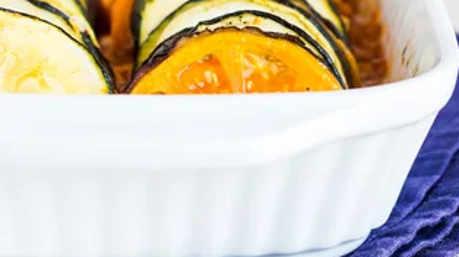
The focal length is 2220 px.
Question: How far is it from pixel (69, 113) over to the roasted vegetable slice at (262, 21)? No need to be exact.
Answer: Roughly 9cm in a straight line.

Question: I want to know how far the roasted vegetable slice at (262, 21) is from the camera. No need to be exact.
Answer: 61cm from the camera.

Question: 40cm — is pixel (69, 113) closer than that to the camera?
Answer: No.

